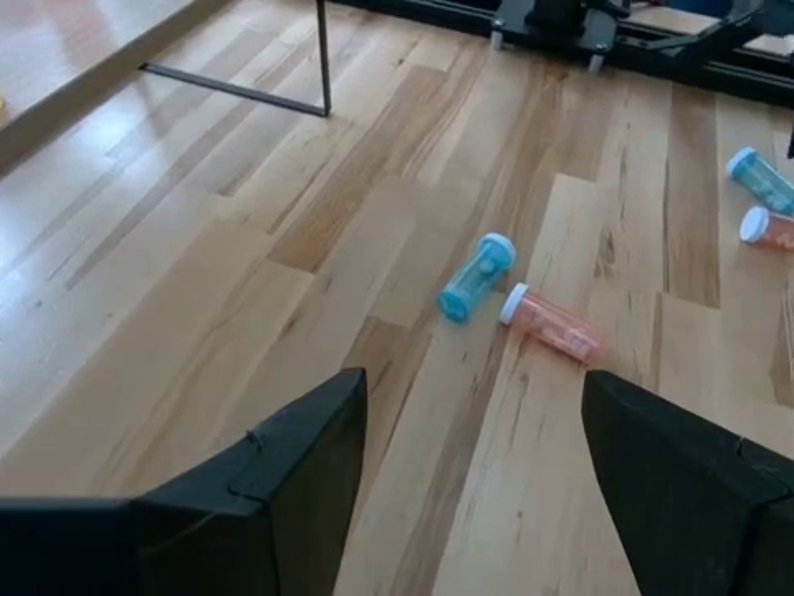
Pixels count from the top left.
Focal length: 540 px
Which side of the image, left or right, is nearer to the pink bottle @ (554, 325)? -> right
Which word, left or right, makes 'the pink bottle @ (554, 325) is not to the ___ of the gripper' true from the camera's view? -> left
